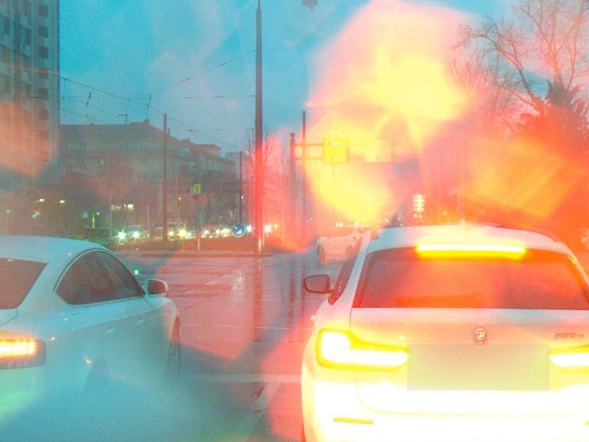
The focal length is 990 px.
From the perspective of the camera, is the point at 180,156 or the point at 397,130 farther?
the point at 397,130

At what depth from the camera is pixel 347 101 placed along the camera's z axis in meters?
69.0

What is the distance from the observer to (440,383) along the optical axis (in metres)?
4.77

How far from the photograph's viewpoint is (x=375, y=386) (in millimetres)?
4833

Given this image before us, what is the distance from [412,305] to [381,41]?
213 ft

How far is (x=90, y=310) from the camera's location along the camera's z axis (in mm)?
6178

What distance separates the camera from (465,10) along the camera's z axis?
4.77m

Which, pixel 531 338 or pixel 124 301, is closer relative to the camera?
pixel 531 338

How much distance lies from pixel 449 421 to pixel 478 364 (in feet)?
0.99

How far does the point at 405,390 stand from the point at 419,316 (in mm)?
348

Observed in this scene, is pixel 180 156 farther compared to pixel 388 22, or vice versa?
pixel 388 22

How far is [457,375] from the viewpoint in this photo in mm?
4757

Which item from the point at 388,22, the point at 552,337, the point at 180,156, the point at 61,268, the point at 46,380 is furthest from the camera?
the point at 388,22

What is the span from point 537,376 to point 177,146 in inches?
1604

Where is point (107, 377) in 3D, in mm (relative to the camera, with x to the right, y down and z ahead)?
(-1101, 889, 6032)

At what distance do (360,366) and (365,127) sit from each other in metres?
64.7

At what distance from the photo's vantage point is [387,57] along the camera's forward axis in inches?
2690

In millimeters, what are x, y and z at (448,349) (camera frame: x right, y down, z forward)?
(759, 604, 4807)

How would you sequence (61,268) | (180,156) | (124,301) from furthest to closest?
(180,156) > (124,301) > (61,268)

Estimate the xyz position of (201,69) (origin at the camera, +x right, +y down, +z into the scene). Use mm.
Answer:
(-4479, -7087, 49005)

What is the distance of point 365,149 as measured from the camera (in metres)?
69.0

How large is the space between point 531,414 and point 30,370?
8.48 feet

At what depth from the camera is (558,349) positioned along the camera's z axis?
15.7 ft
